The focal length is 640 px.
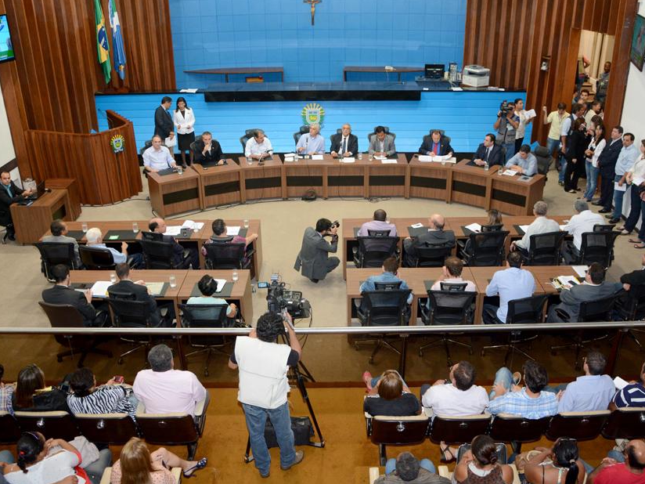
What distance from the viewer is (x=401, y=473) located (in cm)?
402

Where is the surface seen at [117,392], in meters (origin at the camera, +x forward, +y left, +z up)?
(4.98, 1.57, -1.16)

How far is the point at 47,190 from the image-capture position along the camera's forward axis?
10876 mm

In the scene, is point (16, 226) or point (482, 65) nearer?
point (16, 226)

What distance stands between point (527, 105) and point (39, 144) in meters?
10.1

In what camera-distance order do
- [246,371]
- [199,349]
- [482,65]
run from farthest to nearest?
1. [482,65]
2. [199,349]
3. [246,371]

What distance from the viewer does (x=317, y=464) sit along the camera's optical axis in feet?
16.9

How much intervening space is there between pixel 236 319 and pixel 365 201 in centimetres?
542

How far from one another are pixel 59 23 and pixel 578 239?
10.4 m

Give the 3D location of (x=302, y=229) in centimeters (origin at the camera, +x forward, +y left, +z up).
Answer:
(1088, 34, 21)

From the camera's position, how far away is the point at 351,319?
7646mm

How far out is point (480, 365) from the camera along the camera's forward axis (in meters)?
5.87

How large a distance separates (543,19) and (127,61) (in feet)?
30.8

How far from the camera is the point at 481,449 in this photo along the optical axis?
401 cm

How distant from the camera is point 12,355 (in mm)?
6002

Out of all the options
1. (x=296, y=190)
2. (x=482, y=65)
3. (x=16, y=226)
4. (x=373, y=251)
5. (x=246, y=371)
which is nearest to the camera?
(x=246, y=371)

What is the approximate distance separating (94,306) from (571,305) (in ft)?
17.5

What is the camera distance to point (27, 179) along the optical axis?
1115 cm

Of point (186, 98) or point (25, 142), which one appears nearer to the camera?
point (25, 142)

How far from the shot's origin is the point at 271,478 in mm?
5024

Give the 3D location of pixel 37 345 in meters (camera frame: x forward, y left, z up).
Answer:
(6.08, 2.67, -0.97)

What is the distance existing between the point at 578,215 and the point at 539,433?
455cm

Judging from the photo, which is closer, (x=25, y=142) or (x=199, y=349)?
(x=199, y=349)
